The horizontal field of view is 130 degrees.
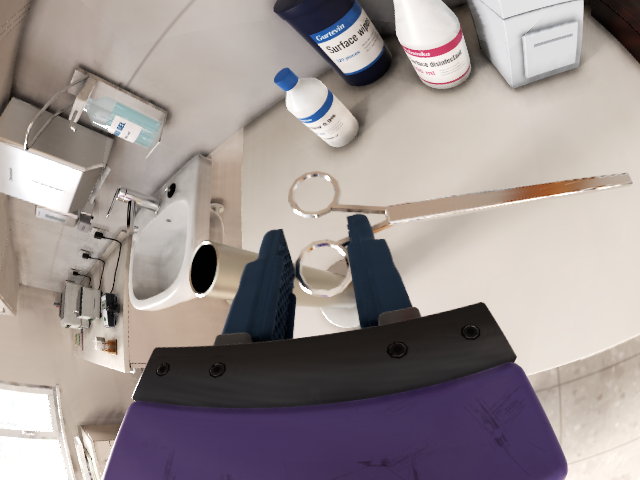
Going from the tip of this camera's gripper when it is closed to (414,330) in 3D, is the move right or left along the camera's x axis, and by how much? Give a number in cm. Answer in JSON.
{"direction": "right", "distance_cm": 2.2}

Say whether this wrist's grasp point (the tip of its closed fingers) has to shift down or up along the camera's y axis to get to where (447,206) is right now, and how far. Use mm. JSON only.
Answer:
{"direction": "up", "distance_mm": 22}

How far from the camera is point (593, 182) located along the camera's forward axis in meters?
0.14

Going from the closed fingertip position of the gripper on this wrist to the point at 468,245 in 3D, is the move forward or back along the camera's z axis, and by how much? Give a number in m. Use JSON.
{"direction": "forward", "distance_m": 0.160}

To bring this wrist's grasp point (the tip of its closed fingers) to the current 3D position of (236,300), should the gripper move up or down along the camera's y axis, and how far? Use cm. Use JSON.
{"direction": "down", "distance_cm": 2.0}

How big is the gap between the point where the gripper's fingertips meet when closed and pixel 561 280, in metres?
0.29

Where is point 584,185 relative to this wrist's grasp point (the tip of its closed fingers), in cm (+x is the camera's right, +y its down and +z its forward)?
(19.9, -4.3, -1.0)

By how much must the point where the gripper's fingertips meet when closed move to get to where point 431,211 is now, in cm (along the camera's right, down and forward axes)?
(6.5, -1.9, 0.2)

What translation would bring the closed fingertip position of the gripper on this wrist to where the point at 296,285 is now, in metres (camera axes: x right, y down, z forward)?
(-0.022, 0.041, 0.114)

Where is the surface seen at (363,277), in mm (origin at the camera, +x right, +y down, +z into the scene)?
(15, 13, 99)

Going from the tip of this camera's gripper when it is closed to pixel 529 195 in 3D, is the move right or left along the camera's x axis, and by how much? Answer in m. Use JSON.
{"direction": "right", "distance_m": 0.138}

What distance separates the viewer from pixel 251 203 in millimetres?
570

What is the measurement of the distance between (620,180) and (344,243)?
24.9 centimetres

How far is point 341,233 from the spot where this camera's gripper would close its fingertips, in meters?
0.28

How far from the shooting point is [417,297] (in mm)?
337

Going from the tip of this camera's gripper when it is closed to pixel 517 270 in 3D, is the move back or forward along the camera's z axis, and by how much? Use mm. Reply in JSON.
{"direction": "forward", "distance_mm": 118}

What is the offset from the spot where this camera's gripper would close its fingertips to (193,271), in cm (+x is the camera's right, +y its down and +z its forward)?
(-10.7, 2.4, 6.9)

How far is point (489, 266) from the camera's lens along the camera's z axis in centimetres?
29.3
